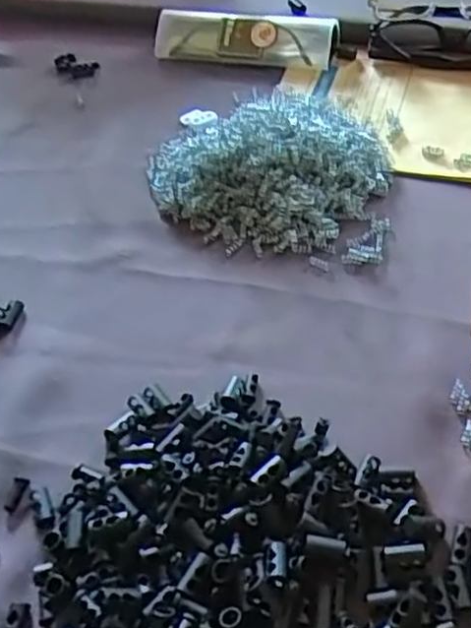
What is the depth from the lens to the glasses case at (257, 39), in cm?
59.1
